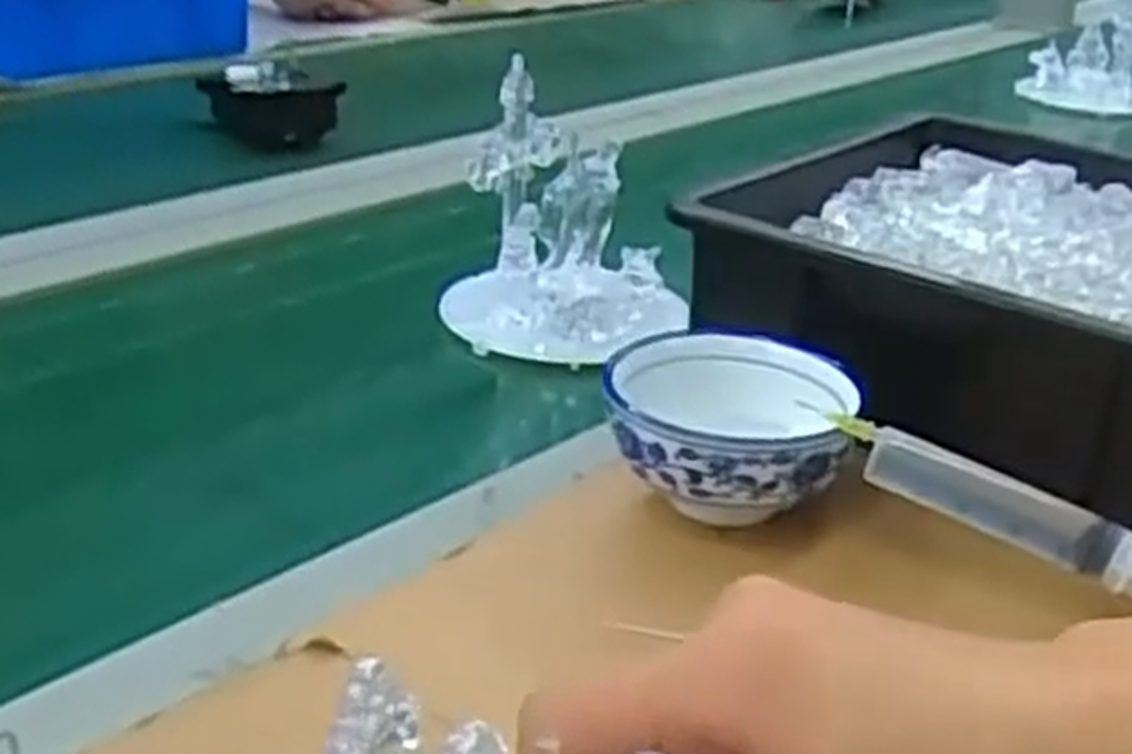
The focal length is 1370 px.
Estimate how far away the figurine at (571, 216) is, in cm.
71.3
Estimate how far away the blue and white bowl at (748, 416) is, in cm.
53.2
